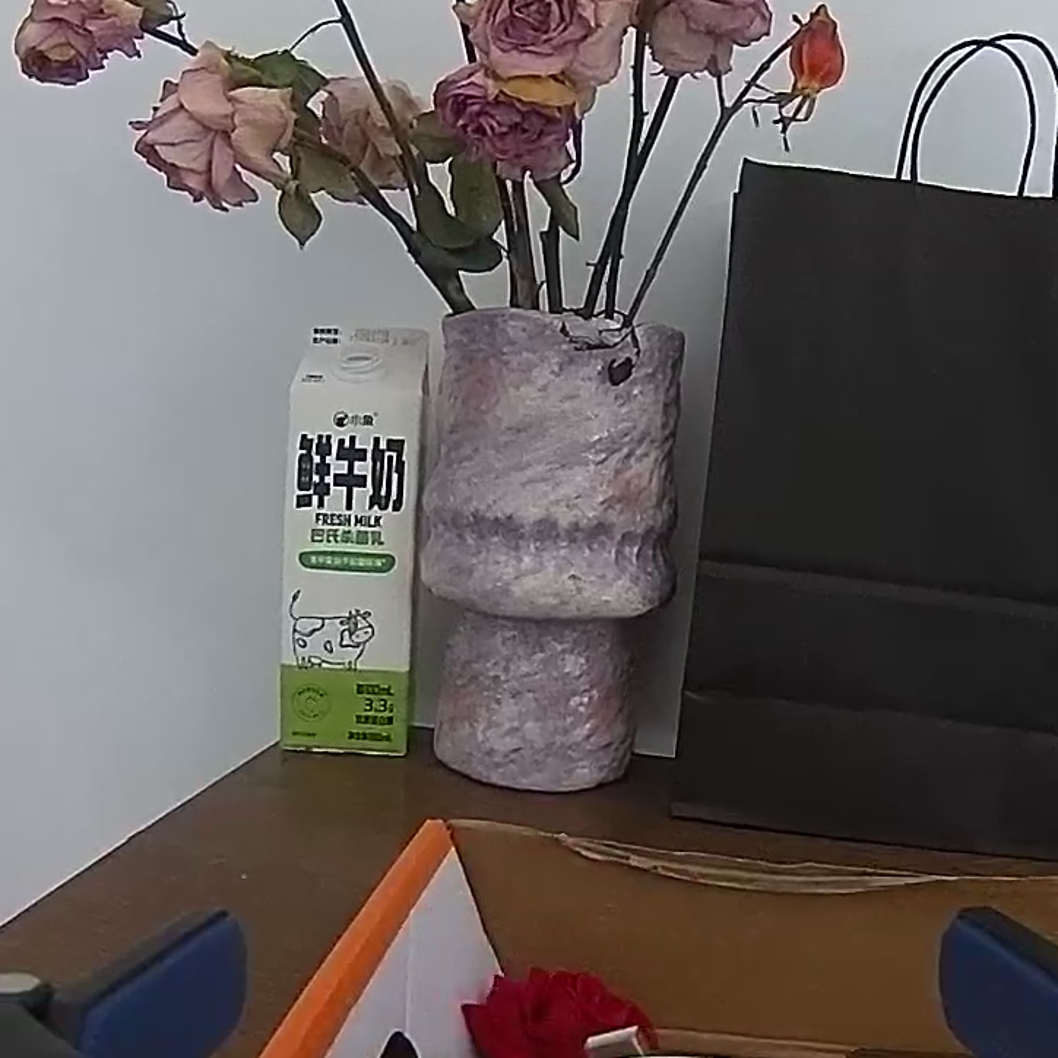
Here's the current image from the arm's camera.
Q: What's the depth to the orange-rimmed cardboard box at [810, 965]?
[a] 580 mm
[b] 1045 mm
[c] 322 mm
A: c
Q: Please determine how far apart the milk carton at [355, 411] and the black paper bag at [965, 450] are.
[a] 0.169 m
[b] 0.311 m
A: b
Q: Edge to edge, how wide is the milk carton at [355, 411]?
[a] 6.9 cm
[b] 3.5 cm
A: a
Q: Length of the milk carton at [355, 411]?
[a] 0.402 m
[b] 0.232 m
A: b
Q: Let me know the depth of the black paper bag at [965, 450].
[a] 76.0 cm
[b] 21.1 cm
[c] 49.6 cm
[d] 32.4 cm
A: c
